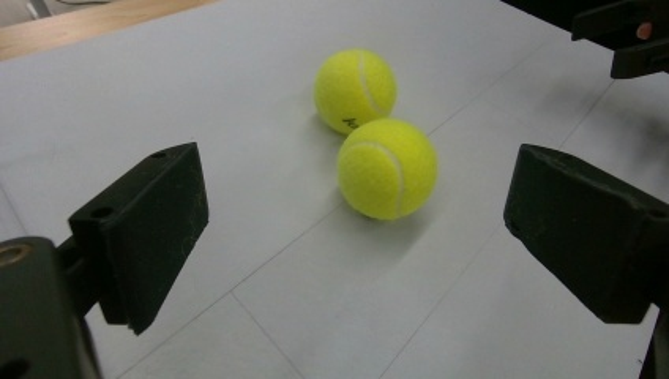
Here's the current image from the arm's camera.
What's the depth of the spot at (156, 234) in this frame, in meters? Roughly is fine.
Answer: Approximately 0.07 m.
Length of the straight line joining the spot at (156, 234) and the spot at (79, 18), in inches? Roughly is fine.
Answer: Approximately 18 in.
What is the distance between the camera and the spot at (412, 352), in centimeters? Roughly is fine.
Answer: Close to 19 cm.
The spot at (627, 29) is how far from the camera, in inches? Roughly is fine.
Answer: Estimated at 13 in.
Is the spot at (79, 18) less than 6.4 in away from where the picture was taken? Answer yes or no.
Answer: no
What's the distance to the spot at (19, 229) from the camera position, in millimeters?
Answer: The spot at (19, 229) sits about 205 mm away.
